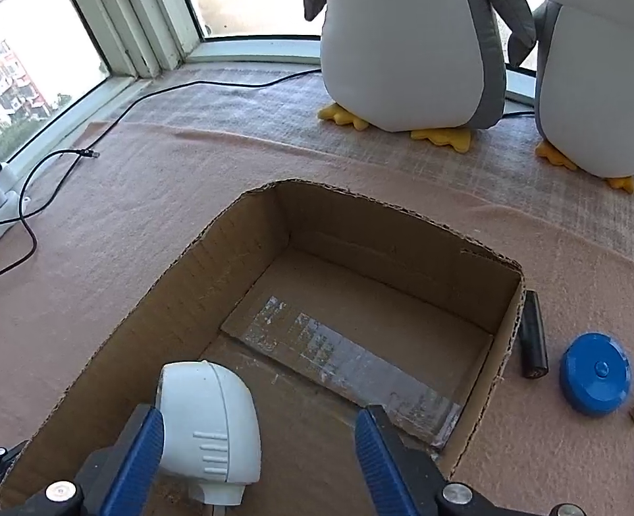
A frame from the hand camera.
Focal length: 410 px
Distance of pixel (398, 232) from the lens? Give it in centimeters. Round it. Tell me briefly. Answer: In this image, the depth of pixel (398, 232) is roughly 22cm.
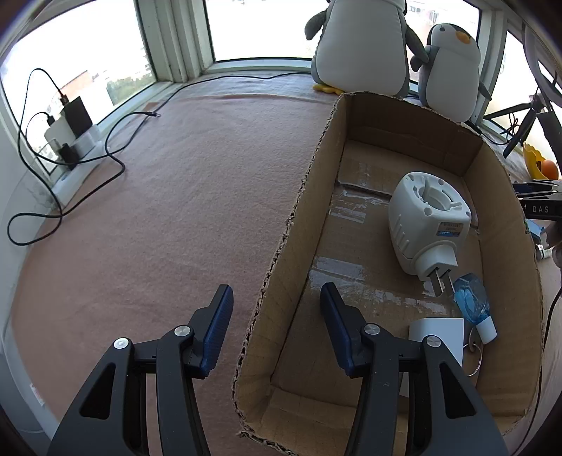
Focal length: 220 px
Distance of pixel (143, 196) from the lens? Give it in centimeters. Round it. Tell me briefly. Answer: In this image, the depth of pixel (143, 196) is roughly 19cm.
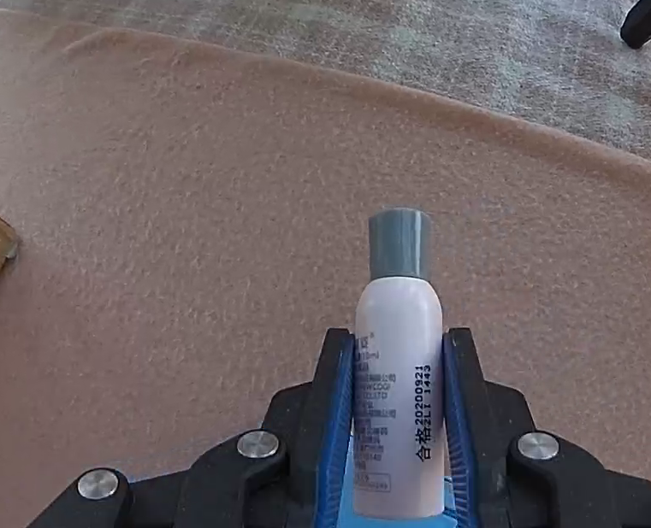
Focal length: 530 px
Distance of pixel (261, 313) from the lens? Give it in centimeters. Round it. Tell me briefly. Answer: In this image, the depth of pixel (261, 313) is roughly 17cm.
